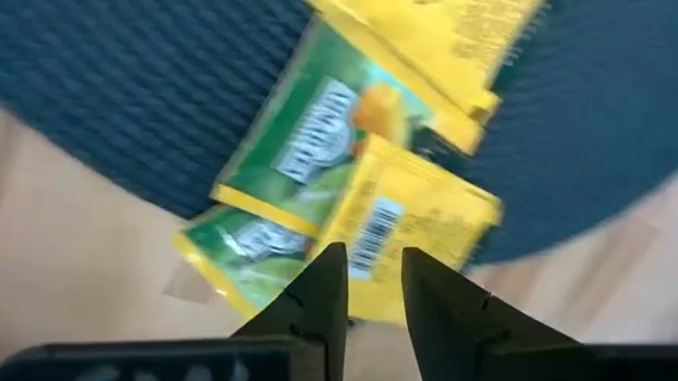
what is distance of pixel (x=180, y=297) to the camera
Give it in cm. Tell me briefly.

The depth is 14.0 cm.

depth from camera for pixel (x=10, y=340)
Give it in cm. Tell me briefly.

13.0 cm, roughly.

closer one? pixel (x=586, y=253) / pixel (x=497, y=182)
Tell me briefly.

Pixel (x=497, y=182), it seems.

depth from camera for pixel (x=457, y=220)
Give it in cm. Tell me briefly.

Estimated at 14.8 cm.

